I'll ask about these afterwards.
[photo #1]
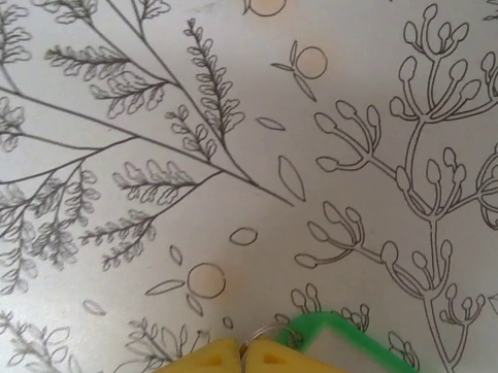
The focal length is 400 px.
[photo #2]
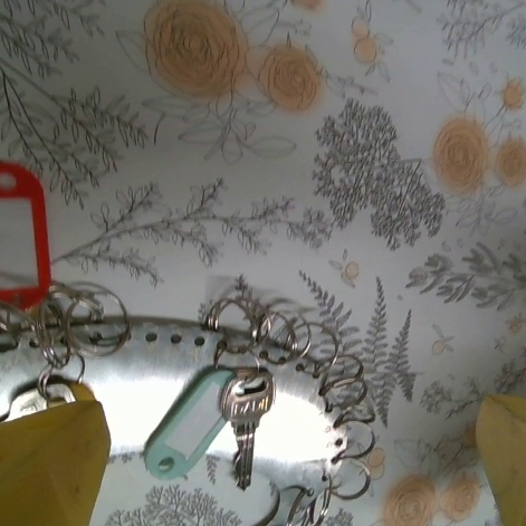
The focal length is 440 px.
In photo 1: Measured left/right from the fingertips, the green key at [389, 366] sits 1.4 inches to the right.
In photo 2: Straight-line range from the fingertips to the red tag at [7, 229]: 4.6 inches.
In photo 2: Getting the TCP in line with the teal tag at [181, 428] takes 1.7 inches to the left and 2.7 inches down.
